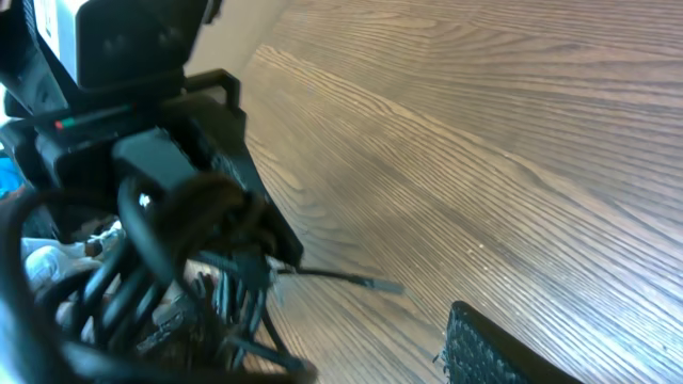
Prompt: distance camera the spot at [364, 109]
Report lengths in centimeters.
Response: 47.1 cm.

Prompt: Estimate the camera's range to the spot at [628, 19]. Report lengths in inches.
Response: 11.8 in.

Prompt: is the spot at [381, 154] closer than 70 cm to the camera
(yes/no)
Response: Yes.

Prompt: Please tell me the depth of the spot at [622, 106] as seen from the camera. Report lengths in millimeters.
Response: 274 mm.

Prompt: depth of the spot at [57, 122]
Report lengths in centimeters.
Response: 12.9 cm.

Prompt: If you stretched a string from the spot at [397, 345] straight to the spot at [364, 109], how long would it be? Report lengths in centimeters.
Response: 29.7 cm.

